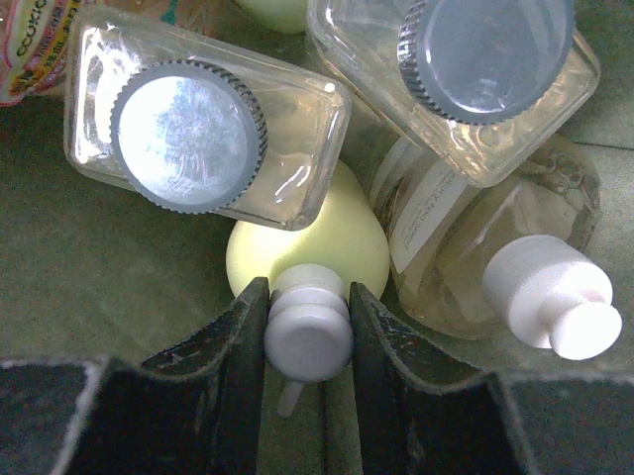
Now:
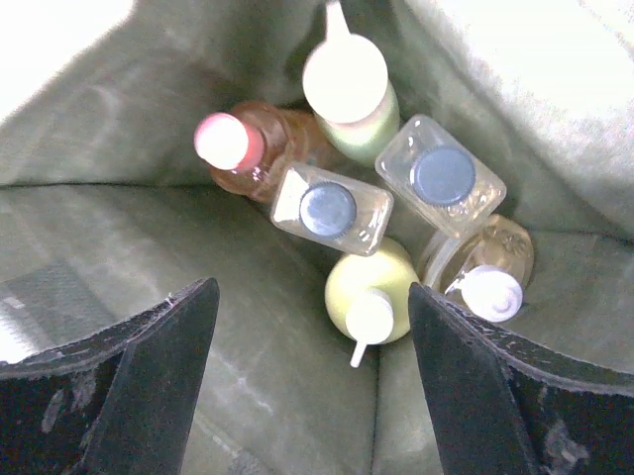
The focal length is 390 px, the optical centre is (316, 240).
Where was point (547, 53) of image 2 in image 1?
out of view
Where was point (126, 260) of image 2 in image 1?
out of view
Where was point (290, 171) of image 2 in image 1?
[91, 31]
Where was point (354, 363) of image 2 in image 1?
[287, 413]
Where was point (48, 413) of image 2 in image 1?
on the gripper
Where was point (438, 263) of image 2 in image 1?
[425, 216]
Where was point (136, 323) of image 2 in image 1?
on the gripper
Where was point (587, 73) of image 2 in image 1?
out of view
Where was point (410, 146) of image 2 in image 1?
out of view
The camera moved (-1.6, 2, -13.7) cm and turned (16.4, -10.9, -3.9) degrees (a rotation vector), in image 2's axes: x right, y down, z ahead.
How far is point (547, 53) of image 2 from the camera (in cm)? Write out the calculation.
In image 1: out of view, so can't triangulate
Depth by eye ≈ 15.2 cm
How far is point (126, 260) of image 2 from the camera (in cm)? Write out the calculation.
In image 1: out of view, so can't triangulate
Depth by eye ≈ 19.1 cm
